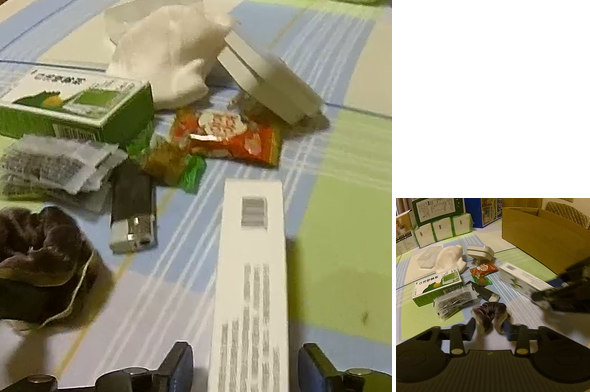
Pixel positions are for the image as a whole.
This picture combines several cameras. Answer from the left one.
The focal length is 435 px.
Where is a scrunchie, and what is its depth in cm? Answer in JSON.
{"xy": [39, 237], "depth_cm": 18.2}
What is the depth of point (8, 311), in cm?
15.7
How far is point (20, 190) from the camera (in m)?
0.238
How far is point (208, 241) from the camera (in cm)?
22.2
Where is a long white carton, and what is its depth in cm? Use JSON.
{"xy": [249, 312], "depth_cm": 13.7}
